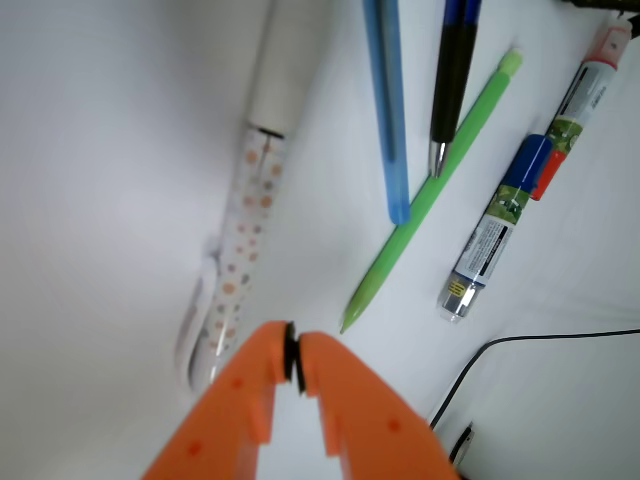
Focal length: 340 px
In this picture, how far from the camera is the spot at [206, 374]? Somewhere near 9.8 centimeters.
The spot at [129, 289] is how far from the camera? The camera is 7.7 centimeters from the spot at [129, 289].
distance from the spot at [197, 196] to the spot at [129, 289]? Close to 2.6 centimeters.
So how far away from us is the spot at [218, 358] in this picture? Depth: 9.6 centimeters.
